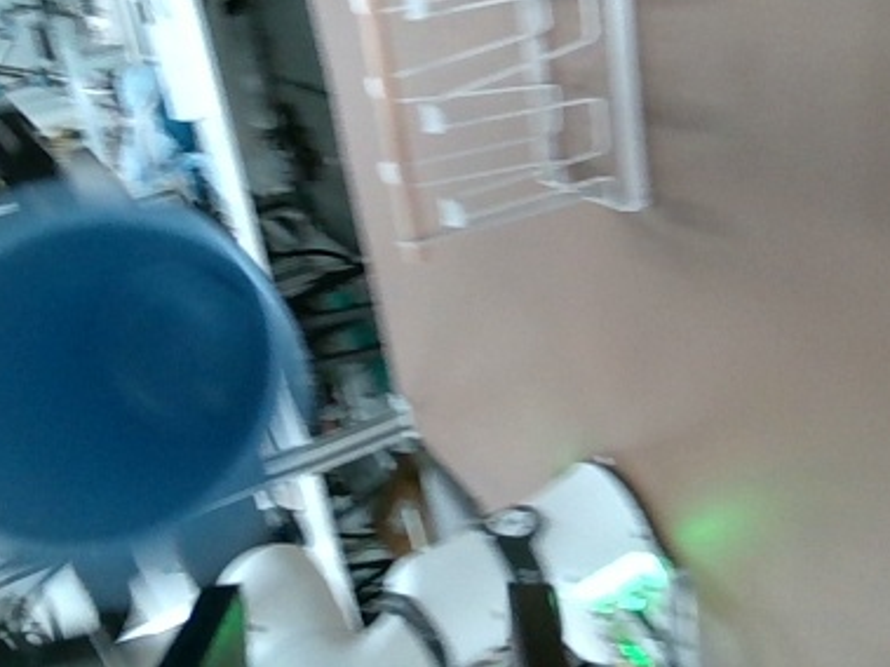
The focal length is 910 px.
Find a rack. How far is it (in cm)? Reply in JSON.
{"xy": [499, 29], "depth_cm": 85.9}
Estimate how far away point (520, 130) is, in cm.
88.6
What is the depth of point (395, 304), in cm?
146.0
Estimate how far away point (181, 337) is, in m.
0.228
